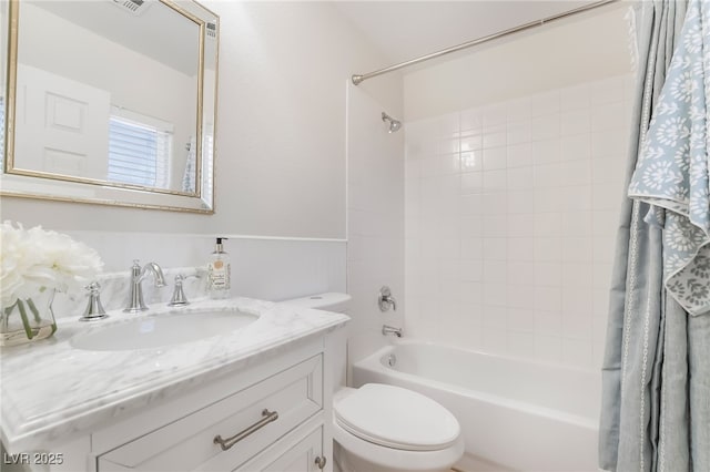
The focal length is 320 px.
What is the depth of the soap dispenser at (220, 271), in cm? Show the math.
Opposite edges: (219, 236), (219, 298)
Real size ≈ 20.0 cm
Size in the image = 298 − 236 = 62 px
Distance = focal length × real size / size in the image = 320 × 20.0 / 62 = 103.2 cm
